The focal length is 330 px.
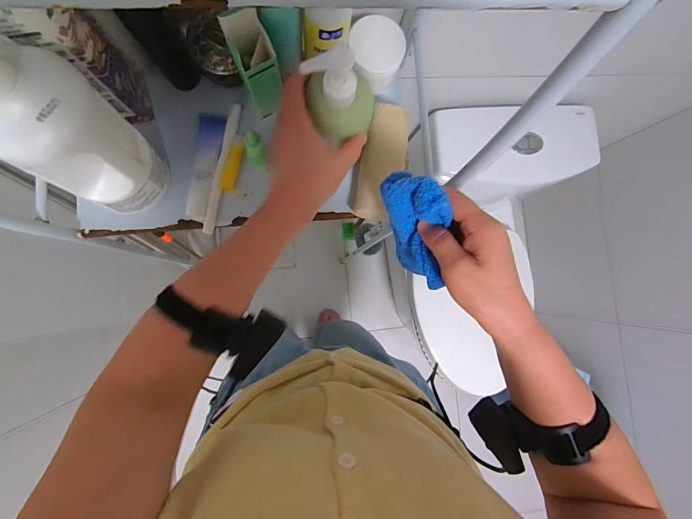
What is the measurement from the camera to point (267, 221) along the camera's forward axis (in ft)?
1.054

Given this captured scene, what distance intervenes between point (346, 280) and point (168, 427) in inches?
43.72

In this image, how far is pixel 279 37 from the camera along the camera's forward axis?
0.365 m

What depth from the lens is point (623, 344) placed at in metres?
1.063

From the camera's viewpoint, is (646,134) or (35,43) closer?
(35,43)

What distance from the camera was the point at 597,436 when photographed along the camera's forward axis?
278mm

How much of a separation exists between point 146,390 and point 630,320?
1.293m

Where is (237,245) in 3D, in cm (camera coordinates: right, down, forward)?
(-10.0, -1.3, 30.8)

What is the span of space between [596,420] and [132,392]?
36.7 cm

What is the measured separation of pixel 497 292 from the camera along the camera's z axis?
257mm

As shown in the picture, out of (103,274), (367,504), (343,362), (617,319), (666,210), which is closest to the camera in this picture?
(367,504)

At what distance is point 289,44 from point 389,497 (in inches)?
17.15

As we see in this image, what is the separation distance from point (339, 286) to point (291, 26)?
1.059m

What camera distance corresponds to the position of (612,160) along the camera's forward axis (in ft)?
3.278

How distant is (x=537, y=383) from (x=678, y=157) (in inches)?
37.42

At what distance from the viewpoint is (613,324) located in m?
1.085

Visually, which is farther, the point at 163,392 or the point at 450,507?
the point at 163,392

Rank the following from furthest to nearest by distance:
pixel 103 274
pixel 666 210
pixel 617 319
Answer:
1. pixel 617 319
2. pixel 666 210
3. pixel 103 274

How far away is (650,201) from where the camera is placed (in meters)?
0.927

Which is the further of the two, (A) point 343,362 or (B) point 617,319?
(B) point 617,319

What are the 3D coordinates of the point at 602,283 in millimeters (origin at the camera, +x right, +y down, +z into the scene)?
(841, 78, 1097)

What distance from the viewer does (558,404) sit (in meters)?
0.276

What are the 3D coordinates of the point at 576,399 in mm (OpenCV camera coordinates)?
(190, 116, 276)
